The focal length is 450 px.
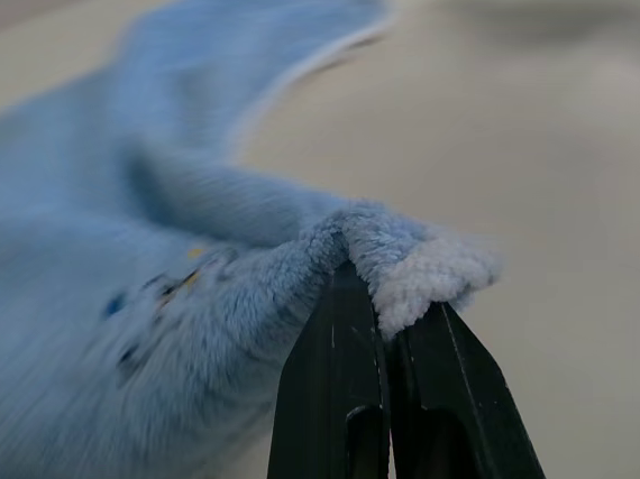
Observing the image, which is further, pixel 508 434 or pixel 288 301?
pixel 288 301

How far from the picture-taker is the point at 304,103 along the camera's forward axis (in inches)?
10.36

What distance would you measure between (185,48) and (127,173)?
0.369 ft

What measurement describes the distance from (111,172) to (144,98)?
5.5 cm

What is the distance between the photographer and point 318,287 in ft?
0.319

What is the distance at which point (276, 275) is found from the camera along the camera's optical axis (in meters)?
0.103

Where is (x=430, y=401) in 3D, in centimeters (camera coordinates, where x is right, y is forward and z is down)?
(1.5, 6.0, 2.2)

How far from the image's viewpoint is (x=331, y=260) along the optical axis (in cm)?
9.6

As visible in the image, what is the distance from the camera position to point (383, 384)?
6.2 centimetres

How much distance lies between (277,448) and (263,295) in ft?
0.162

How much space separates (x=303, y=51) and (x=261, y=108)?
0.208ft

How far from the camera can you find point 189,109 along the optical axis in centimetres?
24.6

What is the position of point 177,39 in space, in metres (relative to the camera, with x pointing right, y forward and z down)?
(-0.093, 0.288, -0.132)

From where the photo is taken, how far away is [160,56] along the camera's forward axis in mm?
277

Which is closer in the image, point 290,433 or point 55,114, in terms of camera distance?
point 290,433

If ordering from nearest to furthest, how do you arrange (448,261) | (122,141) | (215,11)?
(448,261)
(122,141)
(215,11)

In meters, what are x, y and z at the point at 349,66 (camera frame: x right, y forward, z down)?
(0.019, 0.286, -0.113)

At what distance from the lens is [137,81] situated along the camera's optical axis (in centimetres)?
26.1

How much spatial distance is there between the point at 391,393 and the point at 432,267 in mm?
22

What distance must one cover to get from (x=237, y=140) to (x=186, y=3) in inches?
5.92

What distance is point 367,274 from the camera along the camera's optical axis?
0.078m

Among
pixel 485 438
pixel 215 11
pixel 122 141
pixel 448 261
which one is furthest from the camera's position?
pixel 215 11
